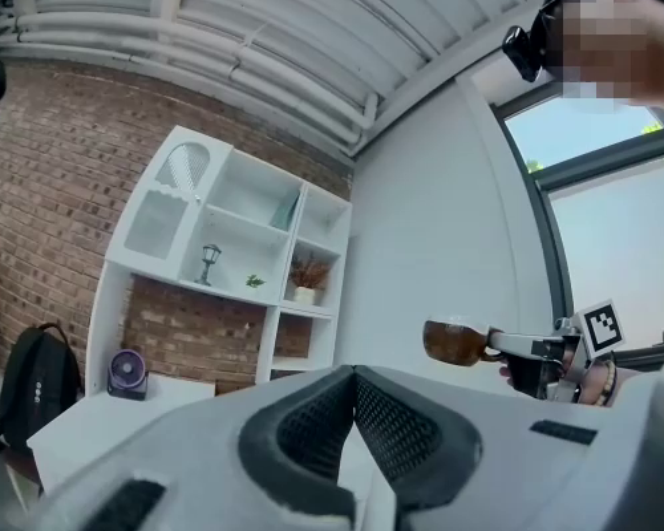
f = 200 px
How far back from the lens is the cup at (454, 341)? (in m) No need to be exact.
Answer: approximately 0.25 m
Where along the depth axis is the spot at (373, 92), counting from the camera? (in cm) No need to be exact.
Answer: approximately 131 cm
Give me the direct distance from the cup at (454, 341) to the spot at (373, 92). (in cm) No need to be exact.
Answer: approximately 186 cm
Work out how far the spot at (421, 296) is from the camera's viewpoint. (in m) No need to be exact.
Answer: approximately 0.81 m
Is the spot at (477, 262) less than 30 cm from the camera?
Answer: no
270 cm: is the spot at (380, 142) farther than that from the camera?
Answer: no
